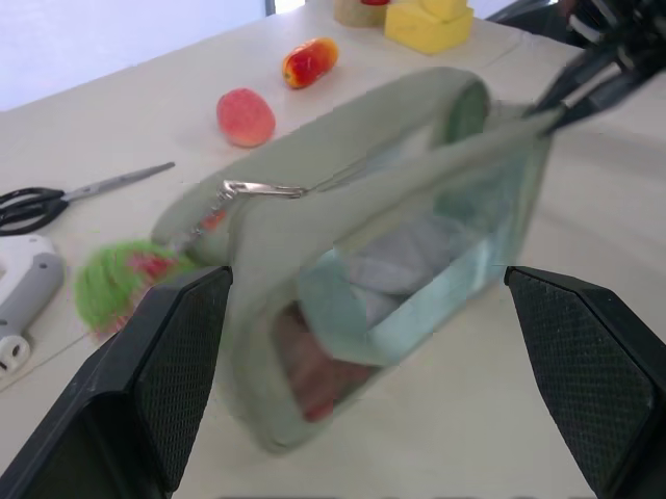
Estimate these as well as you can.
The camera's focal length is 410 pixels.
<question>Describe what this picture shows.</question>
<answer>A pale green pouch with clear panels is held up at one end by a dark gripper over a white table, with scissors, a fuzzy green item and a few small colourful objects around it.</answer>
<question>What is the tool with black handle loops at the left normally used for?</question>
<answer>Cutting things</answer>
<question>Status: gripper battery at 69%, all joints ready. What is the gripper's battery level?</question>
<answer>69%</answer>
<question>Work out which of the green plush keychain @ (116, 286) and the point at (165, 326) is closer to the camera.</question>
<answer>The point at (165, 326).</answer>
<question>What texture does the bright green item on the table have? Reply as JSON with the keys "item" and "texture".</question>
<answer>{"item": "bright green item", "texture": "fuzzy"}</answer>
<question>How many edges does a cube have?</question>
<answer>12 edges</answer>
